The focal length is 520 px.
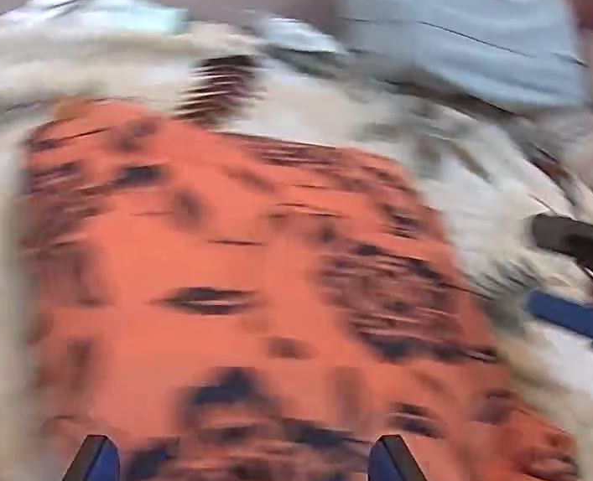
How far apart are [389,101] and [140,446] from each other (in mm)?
444

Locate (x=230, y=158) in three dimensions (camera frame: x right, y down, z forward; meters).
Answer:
(-0.034, -0.044, 0.268)

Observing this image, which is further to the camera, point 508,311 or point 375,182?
point 508,311

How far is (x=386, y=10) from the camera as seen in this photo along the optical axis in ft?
1.49

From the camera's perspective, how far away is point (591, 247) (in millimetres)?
199

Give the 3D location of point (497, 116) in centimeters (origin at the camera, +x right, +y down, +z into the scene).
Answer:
(24.2, -15.4, 57.4)

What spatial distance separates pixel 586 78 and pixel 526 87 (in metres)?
0.16

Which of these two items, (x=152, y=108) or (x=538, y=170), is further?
(x=538, y=170)

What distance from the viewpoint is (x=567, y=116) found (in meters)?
0.60

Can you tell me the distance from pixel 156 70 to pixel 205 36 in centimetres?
8.2

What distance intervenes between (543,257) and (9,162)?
44.6cm

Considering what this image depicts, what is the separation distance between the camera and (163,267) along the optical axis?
0.21 m

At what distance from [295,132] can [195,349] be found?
27.9cm

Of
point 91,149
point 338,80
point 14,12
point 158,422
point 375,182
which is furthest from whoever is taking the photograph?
point 338,80

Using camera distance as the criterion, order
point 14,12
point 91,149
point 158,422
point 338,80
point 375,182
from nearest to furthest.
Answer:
point 158,422
point 91,149
point 375,182
point 14,12
point 338,80

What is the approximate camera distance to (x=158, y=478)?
0.486 feet

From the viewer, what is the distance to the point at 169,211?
0.754 feet

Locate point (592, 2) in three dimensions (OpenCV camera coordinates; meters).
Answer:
(0.456, -0.377, 0.632)

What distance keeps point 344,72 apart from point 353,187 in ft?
0.87

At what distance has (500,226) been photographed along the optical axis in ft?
1.46

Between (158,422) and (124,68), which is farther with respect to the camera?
(124,68)

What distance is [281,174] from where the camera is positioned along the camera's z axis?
0.28 m

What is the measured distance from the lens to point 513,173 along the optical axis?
1.700ft
